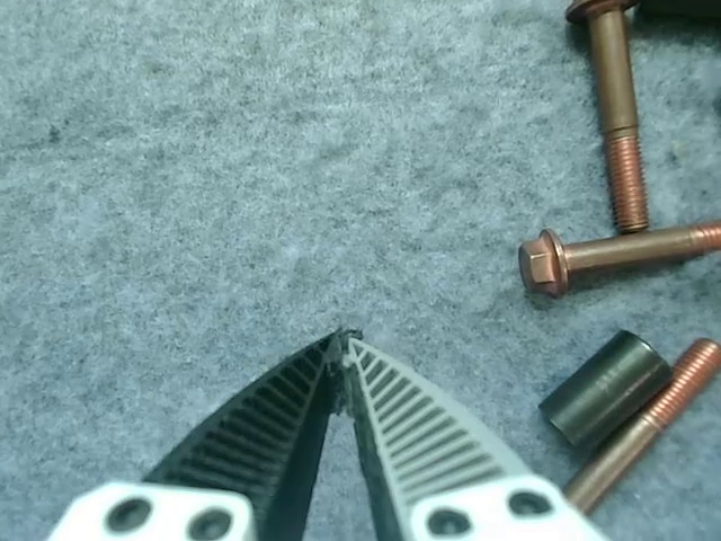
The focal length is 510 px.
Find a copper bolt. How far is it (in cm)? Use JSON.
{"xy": [546, 262], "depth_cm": 14.5}
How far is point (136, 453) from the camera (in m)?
0.178
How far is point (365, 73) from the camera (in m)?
0.169
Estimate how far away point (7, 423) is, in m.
0.188
